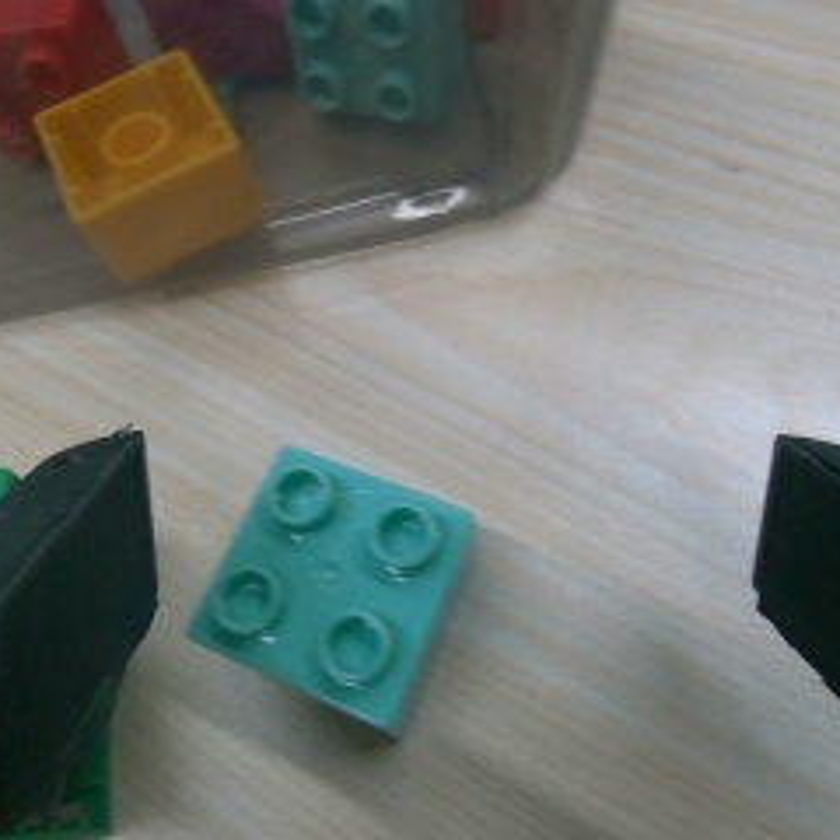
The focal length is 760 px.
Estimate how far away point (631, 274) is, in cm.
14.6
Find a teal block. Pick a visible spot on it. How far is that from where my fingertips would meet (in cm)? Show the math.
Where the fingertips would meet: at (446, 477), depth ≈ 11.2 cm
Teal block: at (330, 596), depth ≈ 10.5 cm
Forward = object depth - fingertip depth = 10.5 - 11.2 = -0.7 cm
Right of the fingertips ≈ -1.7 cm
Down from the fingertips ≈ 1.6 cm
Distance = √(forward² + right² + down²) = √((-0.7)² + (-1.7)² + 1.6²) = 2.4 cm
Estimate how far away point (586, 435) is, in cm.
13.2
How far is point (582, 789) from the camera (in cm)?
10.8
